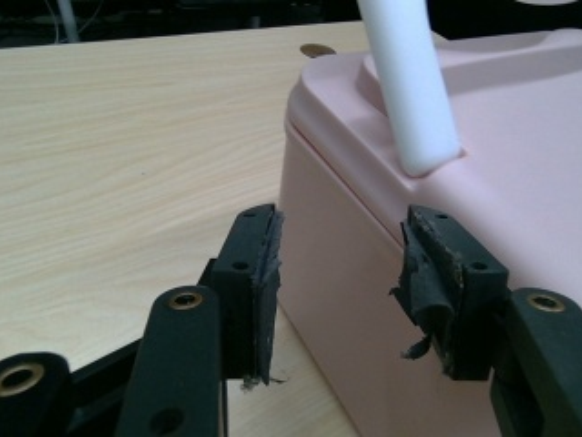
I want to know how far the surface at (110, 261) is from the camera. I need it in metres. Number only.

0.257

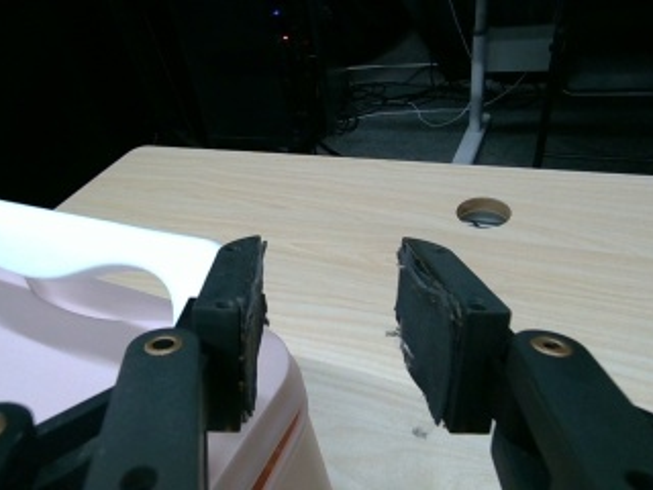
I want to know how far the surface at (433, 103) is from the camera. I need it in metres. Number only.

1.980

